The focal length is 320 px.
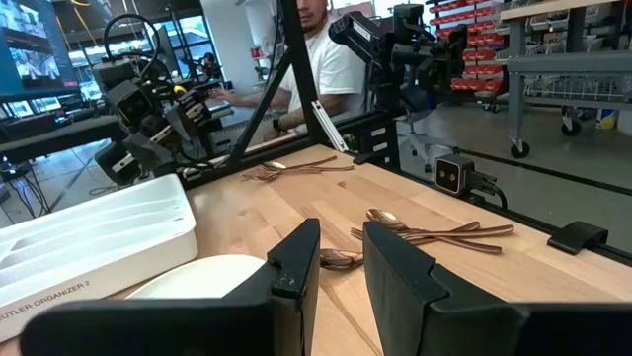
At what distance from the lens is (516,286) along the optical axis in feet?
0.918

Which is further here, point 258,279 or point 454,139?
point 454,139

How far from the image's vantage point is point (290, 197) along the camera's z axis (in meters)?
0.552

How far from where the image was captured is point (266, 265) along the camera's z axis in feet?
0.231

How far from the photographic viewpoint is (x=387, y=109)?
2.879 ft

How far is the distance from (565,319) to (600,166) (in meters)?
2.554

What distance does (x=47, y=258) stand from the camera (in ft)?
1.461

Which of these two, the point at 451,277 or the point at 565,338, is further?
the point at 451,277

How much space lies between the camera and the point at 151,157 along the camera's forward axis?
1.602 ft

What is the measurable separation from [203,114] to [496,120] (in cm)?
323.2

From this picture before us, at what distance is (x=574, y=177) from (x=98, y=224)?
233.2cm

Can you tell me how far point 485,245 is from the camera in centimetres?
33.4

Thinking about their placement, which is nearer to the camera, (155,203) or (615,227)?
(155,203)

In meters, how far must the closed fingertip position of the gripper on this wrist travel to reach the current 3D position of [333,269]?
0.255

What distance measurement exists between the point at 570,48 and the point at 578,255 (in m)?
2.506

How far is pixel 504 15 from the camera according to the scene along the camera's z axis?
2.253m

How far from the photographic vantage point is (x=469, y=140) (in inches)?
109.14

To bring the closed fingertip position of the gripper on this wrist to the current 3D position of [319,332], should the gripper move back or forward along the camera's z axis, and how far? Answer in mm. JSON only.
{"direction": "forward", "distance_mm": 169}

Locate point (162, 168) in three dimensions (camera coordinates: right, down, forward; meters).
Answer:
(-0.334, -0.027, 0.680)

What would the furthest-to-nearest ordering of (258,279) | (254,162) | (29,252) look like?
(254,162) > (29,252) > (258,279)

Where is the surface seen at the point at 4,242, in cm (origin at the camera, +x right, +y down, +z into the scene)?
(-50.4, 9.9, 50.9)

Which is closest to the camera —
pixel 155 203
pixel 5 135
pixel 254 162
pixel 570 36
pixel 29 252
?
pixel 29 252

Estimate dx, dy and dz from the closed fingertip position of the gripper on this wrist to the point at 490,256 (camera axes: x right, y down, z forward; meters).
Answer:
(0.162, 0.057, 0.210)

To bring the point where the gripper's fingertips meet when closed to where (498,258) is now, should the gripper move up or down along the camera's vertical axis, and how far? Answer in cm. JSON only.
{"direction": "down", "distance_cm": 5.8}

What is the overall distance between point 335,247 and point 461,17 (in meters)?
3.905

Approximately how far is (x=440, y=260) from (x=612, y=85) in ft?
8.466

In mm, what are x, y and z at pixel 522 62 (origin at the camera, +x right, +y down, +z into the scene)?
(1236, -716, 1917)
